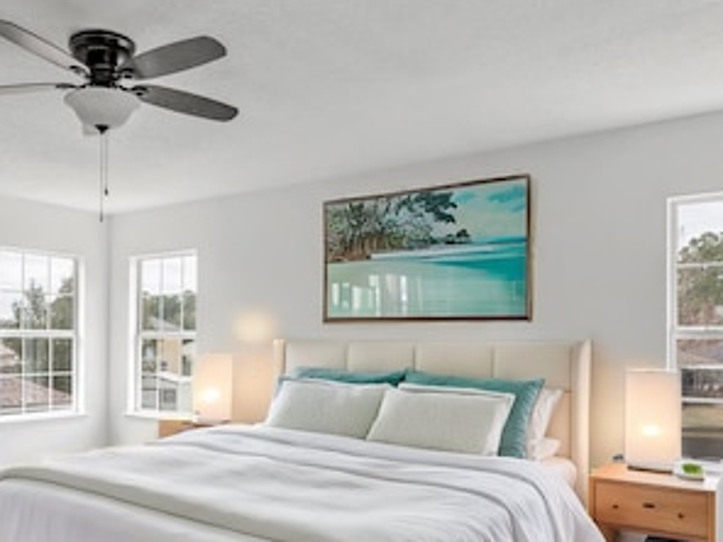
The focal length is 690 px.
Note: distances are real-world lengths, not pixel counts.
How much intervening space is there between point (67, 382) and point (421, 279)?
358cm

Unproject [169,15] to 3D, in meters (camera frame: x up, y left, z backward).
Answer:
(0.99, 0.76, -2.71)

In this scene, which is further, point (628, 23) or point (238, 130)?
point (238, 130)

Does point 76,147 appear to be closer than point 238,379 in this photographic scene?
Yes

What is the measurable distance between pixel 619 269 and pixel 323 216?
214 cm

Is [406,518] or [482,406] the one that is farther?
[482,406]

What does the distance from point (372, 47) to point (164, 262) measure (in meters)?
3.93

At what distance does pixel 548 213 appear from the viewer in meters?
4.65

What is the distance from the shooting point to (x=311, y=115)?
4.01 metres

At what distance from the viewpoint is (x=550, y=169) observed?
15.3ft

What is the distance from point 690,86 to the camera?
3.82 metres

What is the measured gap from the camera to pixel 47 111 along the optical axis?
12.1 feet

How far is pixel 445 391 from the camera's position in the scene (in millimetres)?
4089

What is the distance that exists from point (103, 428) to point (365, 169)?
12.0 feet

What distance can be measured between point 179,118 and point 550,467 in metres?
2.79

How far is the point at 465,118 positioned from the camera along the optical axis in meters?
4.18

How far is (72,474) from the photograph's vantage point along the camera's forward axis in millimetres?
2881

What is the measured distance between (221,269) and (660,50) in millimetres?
3745

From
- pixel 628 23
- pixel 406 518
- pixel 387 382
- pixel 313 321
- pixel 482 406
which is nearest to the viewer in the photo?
pixel 406 518

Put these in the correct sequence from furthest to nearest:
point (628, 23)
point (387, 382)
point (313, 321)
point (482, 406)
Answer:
point (313, 321) > point (387, 382) > point (482, 406) > point (628, 23)

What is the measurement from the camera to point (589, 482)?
12.6ft

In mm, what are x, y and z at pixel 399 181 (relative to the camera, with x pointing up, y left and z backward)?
(628, -234, -5214)

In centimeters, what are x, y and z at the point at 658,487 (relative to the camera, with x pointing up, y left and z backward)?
(-110, -145, -366)
